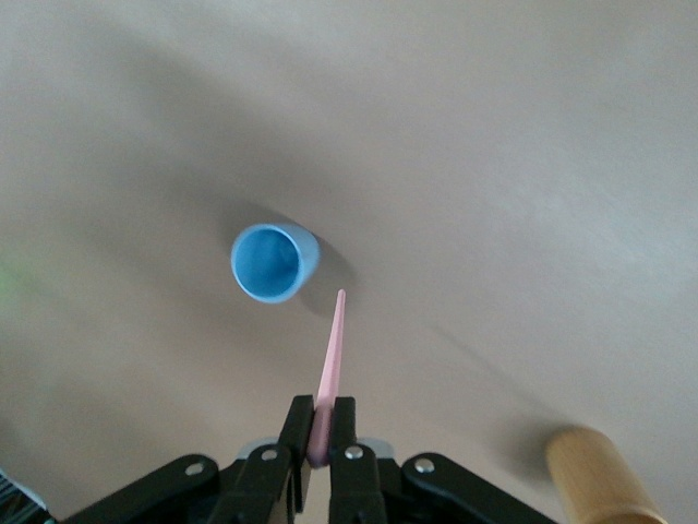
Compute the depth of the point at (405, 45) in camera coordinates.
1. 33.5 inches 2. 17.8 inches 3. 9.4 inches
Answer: 2
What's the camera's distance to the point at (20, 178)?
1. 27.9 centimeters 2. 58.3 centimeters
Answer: 2
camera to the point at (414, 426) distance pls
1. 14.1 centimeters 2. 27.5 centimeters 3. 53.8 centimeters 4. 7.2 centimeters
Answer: 3
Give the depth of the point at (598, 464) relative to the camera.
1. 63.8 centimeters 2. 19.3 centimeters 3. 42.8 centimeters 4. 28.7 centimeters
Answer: 3
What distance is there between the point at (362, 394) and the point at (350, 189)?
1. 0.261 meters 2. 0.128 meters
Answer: 1
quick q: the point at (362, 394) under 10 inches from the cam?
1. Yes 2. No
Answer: 2
